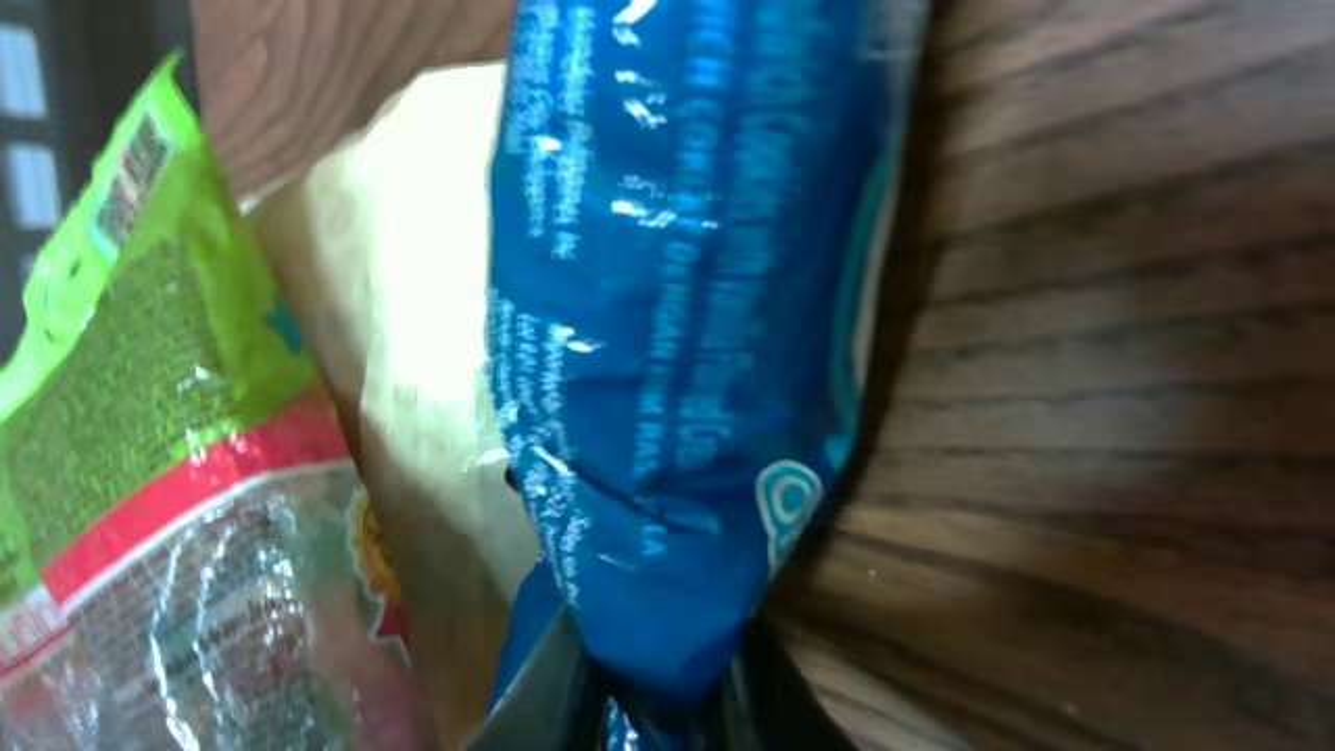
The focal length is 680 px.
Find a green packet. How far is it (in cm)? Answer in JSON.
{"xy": [201, 622], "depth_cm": 11.1}
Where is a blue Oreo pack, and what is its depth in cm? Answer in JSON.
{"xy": [697, 147], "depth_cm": 6.0}
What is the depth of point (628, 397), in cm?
6.7
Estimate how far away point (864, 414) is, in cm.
9.0
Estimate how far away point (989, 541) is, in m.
0.081
